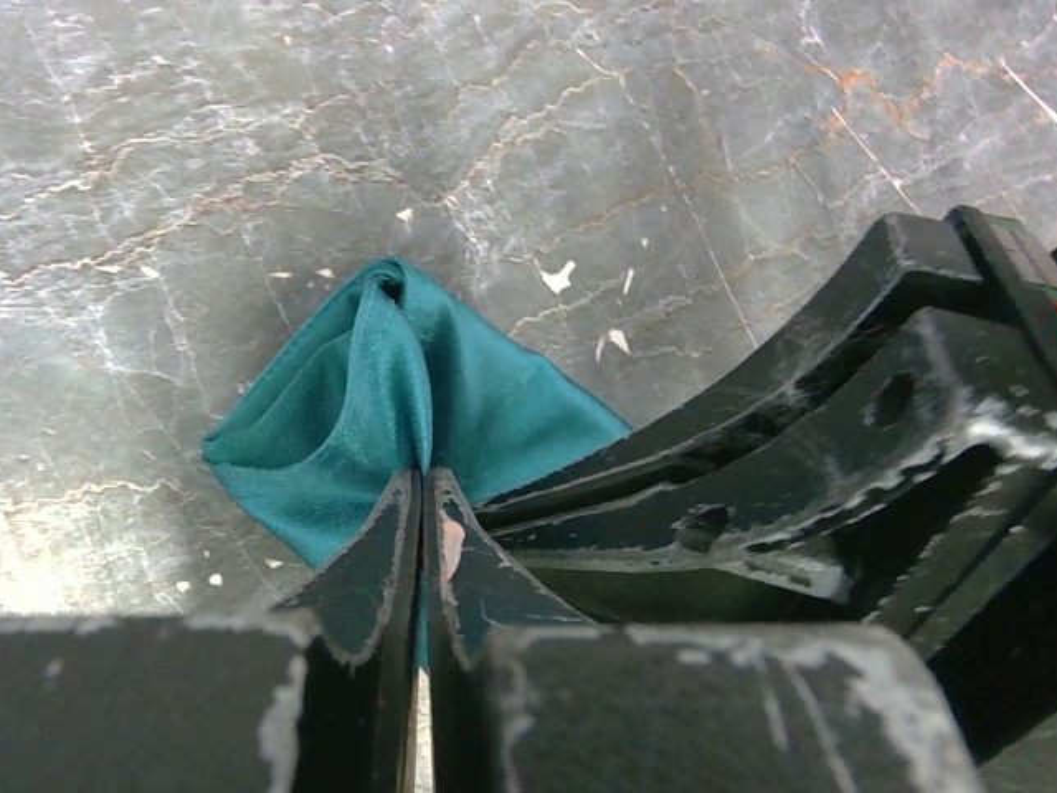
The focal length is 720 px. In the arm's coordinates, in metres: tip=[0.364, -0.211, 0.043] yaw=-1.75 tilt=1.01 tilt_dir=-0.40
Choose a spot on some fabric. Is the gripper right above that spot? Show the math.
Fabric: pixel (398, 387)
Where the gripper would land: (383, 484)
Gap right in the picture ≈ -0.002 m
Gap up in the picture ≈ 0.022 m
Picture right, in the arm's axes = (cos(yaw), sin(yaw)) = (cos(-1.75), sin(-1.75)) = (-0.178, -0.984)
Picture up, in the arm's axes = (-sin(yaw), cos(yaw)) = (0.984, -0.178)
Move = gap right × picture right + gap up × picture up = -0.002 × (-0.178, -0.984) + 0.022 × (0.984, -0.178) = (0.022, -0.002) m
Target = tip + move = (0.364, -0.211) + (0.022, -0.002) = (0.386, -0.213) m
Length of the move = √(0.022² + (-0.002)²) = 0.022 m
Lined up (within 0.02 m)? 0.022 ≥ 0.02, so no
